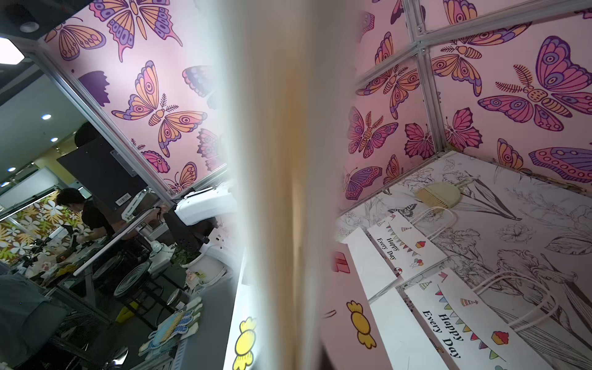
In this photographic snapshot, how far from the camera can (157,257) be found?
1266 millimetres

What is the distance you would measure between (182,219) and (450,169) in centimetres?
85.3

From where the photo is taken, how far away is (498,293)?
0.425 meters

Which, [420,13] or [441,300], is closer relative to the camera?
[441,300]

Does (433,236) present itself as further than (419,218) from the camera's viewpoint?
No

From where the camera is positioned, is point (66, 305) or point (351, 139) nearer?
point (351, 139)

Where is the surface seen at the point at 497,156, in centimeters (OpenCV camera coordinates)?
(66.0, -7.5, 66.1)

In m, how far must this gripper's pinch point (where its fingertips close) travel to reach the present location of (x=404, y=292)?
0.542

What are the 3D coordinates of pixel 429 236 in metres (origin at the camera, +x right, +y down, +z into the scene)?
(0.391, 0.145, 0.585)

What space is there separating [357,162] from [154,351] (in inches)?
33.68

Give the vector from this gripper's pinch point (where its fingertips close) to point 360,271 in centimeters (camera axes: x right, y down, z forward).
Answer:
(19.9, 19.0, 50.3)

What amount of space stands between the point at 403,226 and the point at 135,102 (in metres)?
0.918

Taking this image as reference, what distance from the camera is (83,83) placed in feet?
2.022

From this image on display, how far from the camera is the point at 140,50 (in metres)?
0.612

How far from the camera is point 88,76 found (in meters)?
0.612

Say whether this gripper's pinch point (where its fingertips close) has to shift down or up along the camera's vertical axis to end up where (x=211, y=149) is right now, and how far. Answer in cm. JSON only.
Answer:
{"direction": "up", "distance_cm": 15.7}

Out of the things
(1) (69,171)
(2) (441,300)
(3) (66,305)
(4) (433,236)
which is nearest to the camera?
(2) (441,300)

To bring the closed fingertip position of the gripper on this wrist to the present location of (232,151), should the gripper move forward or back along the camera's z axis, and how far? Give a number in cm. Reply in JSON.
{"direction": "forward", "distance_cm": 2.6}

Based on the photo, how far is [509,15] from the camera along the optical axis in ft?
1.459

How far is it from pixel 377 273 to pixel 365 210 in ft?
0.868

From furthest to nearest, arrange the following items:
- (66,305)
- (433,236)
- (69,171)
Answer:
(66,305)
(69,171)
(433,236)

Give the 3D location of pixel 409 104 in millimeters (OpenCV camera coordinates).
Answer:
(453, -273, 792)

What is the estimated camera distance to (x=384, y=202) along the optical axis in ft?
2.538

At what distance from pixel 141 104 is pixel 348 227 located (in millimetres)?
797

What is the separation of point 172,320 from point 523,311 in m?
0.962

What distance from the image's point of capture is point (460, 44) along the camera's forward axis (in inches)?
23.50

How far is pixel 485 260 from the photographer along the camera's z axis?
47.8 cm
